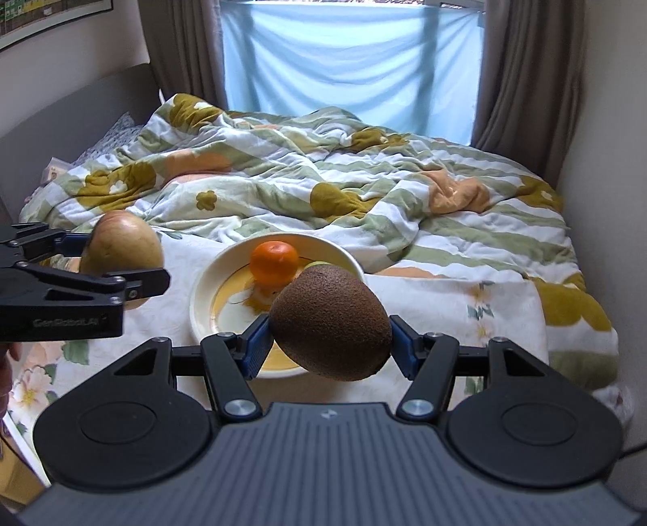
1. With the gripper fingers opening to 4.7 inches, is the small orange fruit at (275, 260) narrow enough to fit between them?
Yes.
2. Is the bowl at (311, 247) a place that the kiwi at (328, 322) reaches by moving closer to the camera or farther from the camera?
Farther.
3. To get the kiwi over to the small orange fruit at (275, 260), would it have to move closer to the camera or farther from the camera?
Farther.
